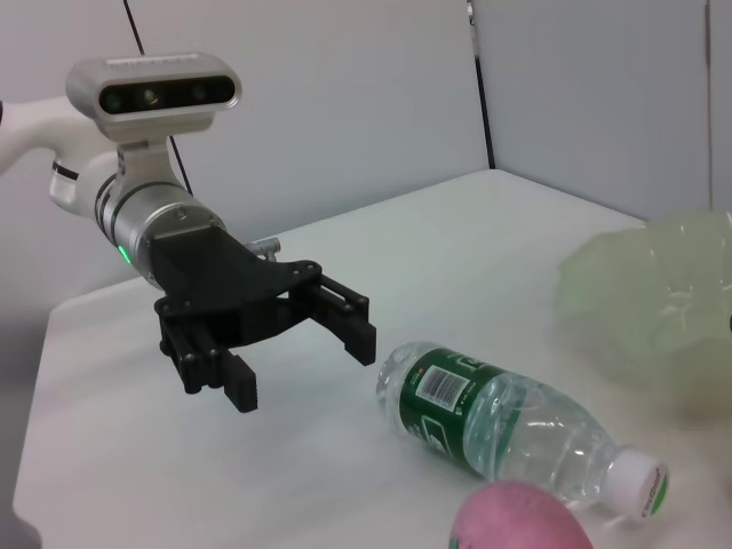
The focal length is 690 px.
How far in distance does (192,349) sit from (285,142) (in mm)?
617

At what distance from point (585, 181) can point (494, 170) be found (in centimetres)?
20.2

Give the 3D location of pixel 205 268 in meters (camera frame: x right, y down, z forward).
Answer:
(-0.087, -0.004, 0.360)

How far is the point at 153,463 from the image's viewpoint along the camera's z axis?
0.500 meters

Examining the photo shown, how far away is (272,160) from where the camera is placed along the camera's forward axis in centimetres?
90.4

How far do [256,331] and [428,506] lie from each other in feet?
0.496

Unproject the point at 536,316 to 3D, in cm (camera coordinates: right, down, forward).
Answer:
(13.5, 3.3, 57.5)

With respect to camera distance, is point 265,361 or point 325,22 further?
point 325,22

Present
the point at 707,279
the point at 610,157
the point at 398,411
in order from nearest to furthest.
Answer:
1. the point at 398,411
2. the point at 707,279
3. the point at 610,157

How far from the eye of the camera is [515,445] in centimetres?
37.3

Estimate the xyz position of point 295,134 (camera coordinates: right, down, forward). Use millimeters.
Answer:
(-101, -184, 898)

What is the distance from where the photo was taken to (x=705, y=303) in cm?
52.5

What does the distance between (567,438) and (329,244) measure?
20.07 inches

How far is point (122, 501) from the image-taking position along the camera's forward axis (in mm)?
468

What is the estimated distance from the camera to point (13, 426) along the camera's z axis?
888mm

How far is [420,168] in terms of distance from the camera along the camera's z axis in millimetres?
954

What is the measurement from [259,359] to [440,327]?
0.161 m

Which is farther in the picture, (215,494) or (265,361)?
(265,361)

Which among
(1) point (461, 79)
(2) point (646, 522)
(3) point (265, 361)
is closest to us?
(2) point (646, 522)

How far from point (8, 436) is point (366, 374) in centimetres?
58.7

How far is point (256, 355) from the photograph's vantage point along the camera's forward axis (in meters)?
0.617

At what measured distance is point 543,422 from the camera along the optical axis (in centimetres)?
37.2
